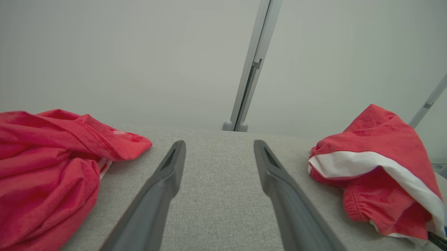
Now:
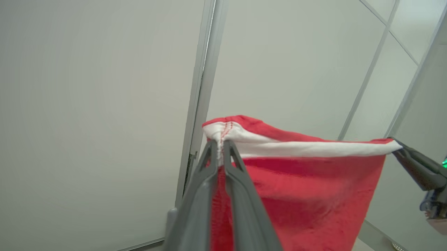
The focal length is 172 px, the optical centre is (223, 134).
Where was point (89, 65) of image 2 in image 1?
out of view
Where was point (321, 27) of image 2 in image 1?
out of view
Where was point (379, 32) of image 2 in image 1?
out of view
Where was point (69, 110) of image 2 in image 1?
out of view
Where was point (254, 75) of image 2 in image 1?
out of view
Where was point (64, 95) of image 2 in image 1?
out of view
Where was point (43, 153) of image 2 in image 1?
[147, 26]
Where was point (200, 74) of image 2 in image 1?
out of view
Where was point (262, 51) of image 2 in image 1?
out of view
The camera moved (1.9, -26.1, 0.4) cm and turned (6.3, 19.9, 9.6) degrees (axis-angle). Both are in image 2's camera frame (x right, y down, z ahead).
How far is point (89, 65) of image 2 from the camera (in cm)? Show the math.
Match in image 1: out of view, so can't triangulate
Estimated depth ≈ 39.5 cm
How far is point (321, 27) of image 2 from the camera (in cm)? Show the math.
Match in image 1: out of view, so can't triangulate
Estimated depth ≈ 66.7 cm
